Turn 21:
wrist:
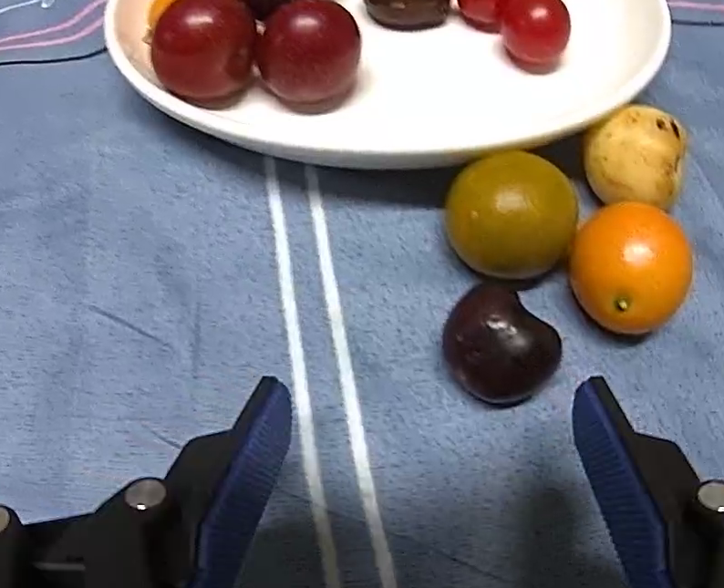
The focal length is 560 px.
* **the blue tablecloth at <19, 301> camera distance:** 6.6 inches
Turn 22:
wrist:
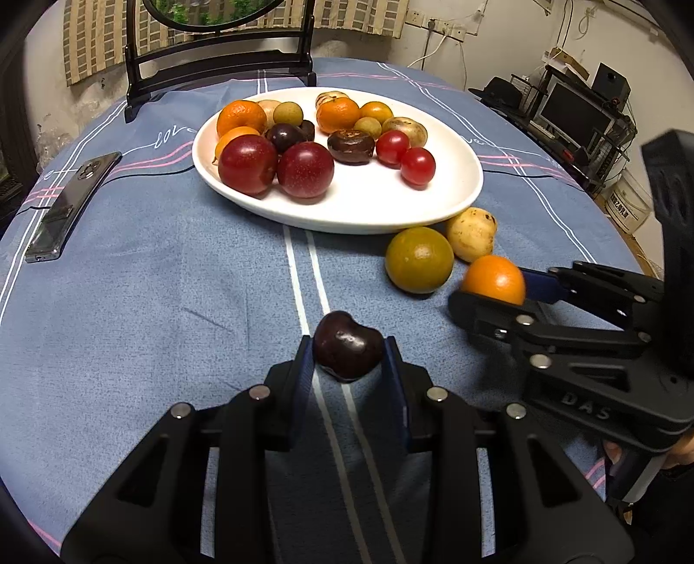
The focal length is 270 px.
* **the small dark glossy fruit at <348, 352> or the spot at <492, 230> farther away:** the spot at <492, 230>
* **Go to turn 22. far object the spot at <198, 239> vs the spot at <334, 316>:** the spot at <198, 239>
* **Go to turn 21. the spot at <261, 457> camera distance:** 4.1 inches
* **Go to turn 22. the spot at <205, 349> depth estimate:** 4.6 inches
